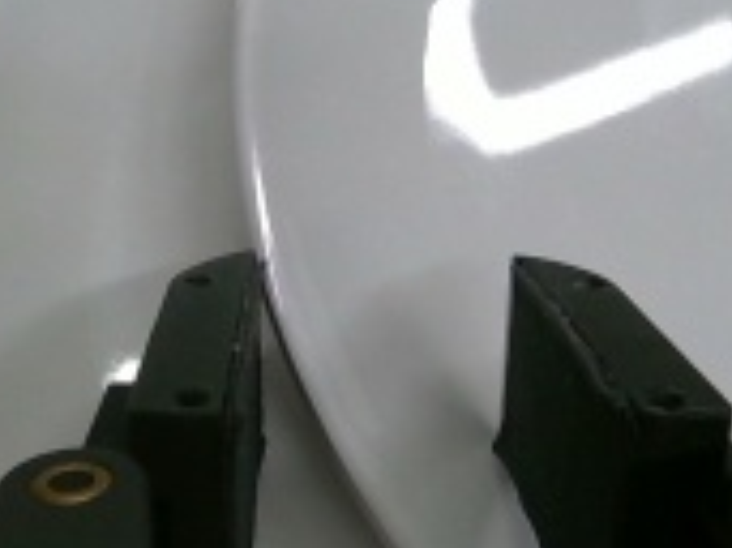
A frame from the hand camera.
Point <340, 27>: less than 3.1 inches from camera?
No.
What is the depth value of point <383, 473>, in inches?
4.0 inches.
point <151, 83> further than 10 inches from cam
No.
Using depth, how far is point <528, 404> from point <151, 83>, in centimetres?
7.7 centimetres.
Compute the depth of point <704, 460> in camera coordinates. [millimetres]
74 millimetres.
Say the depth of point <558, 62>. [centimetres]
17.4 centimetres.
